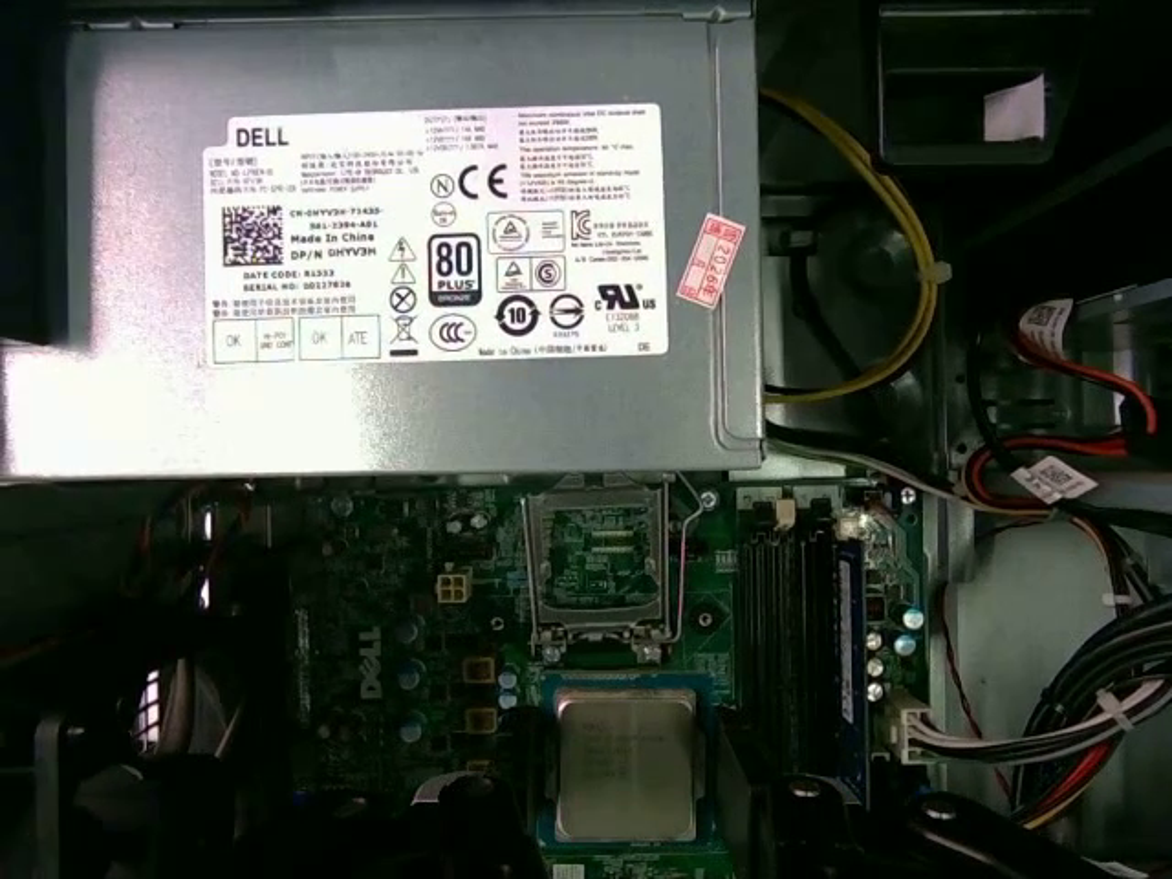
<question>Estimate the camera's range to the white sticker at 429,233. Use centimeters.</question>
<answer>12.1 centimeters</answer>
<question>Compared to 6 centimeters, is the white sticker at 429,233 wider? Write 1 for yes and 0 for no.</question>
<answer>0</answer>
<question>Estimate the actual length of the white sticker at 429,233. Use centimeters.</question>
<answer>7.7 centimeters</answer>
